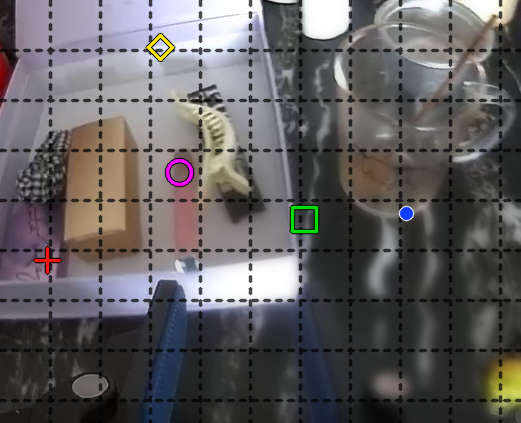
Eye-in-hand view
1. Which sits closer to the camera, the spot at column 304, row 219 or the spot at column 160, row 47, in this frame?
the spot at column 304, row 219
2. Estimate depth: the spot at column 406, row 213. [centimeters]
approx. 31.4 cm
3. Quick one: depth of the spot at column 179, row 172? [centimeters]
approx. 32.9 cm
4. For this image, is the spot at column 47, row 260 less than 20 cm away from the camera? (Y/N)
N
